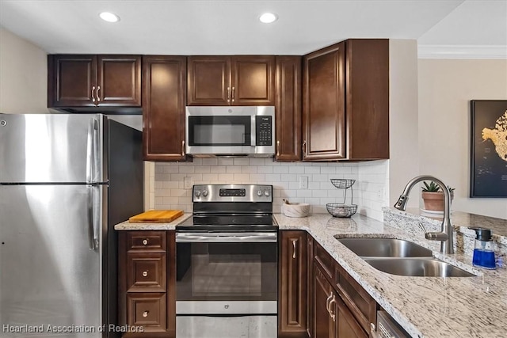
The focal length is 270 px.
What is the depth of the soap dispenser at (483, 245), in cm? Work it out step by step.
Opposite edges: (481, 227), (484, 268)
Real span ≈ 16.5 cm
Span in pixels = sqrt((484 - 481)^2 + (268 - 227)^2) = 41 px
Depth = focal length * real span / span in pixels = 270 * 16.5 / 41 = 108.7 cm
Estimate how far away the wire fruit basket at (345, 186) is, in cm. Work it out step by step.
Opposite edges: (341, 178), (341, 217)
Real span ≈ 34.6 cm
Span in pixels = 217 - 178 = 39 px
Depth = focal length * real span / span in pixels = 270 * 34.6 / 39 = 239.5 cm
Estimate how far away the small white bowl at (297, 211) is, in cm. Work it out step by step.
Opposite edges: (281, 210), (310, 210)
Real span ≈ 24.8 cm
Span in pixels = 310 - 281 = 29 px
Depth = focal length * real span / span in pixels = 270 * 24.8 / 29 = 230.9 cm
